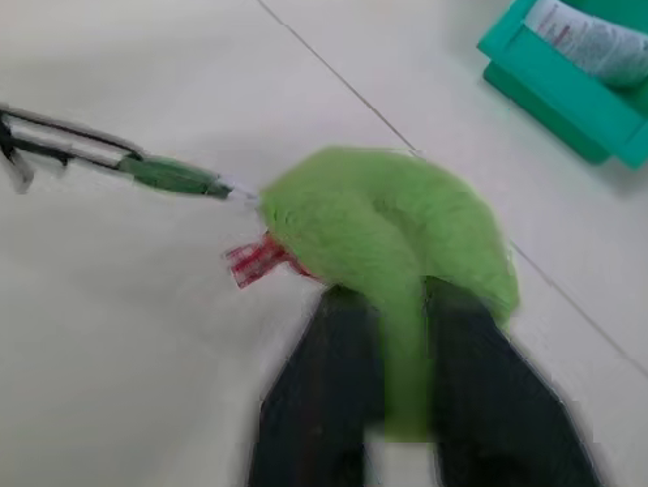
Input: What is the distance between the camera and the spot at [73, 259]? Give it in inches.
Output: 6.9 inches
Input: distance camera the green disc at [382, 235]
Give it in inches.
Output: 3.6 inches
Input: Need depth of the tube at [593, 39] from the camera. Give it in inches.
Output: 14.4 inches
